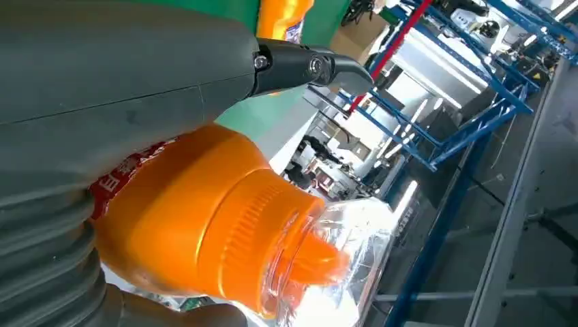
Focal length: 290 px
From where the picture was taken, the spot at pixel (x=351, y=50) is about 0.869 m away.
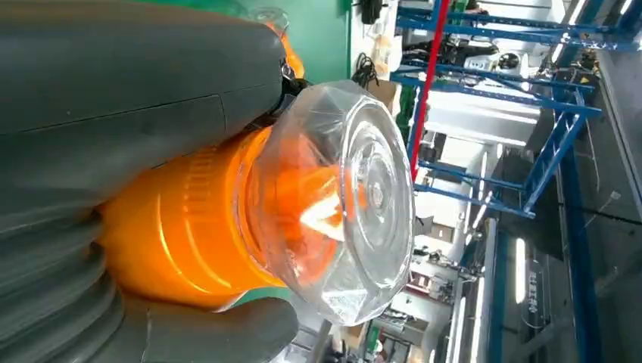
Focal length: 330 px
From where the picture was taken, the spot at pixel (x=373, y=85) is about 0.966 m away.
